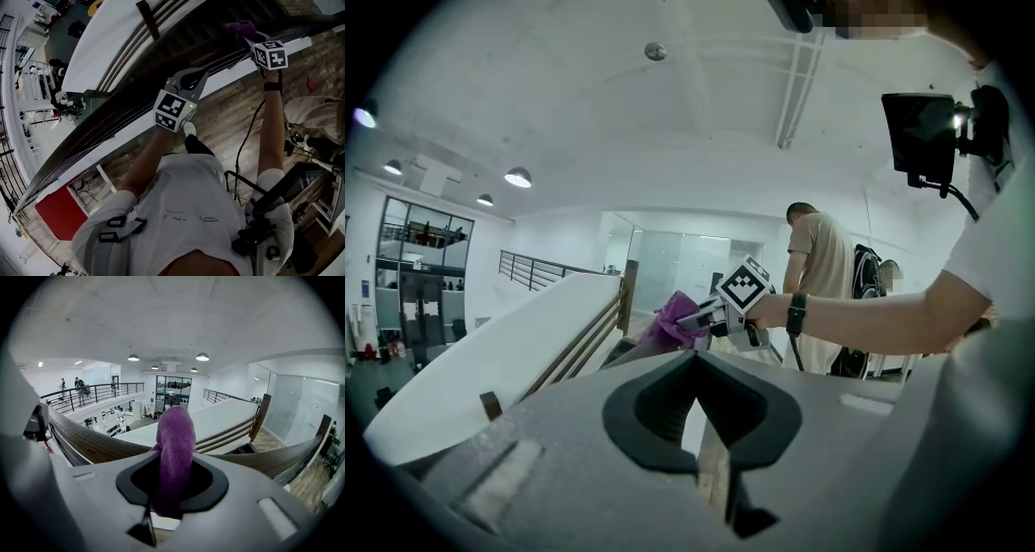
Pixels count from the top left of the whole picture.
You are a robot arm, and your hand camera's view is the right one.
Range to the cloth at (668, 324), in feet? Use a full sentence.

Looking through the camera, the cloth at (668, 324) is about 1.1ft away.

Range to the spot at (550, 214), in feet? Use a full sentence.

Looking through the camera, the spot at (550, 214) is about 10.5ft away.

Range to the spot at (724, 138), in feet? Use a full sentence.

Looking through the camera, the spot at (724, 138) is about 7.0ft away.

Range to the spot at (616, 351), in feet? Use a full sentence.

Looking through the camera, the spot at (616, 351) is about 6.9ft away.

Range to the spot at (708, 241), in feet? Use a full sentence.

Looking through the camera, the spot at (708, 241) is about 13.4ft away.

Range to the spot at (791, 138), in feet? Use a full sentence.

Looking through the camera, the spot at (791, 138) is about 5.5ft away.

Distance from the spot at (708, 241) to the cloth at (668, 324), in feet? Tell me briefly.

Straight-line distance, the cloth at (668, 324) to the spot at (708, 241): 12.8ft.

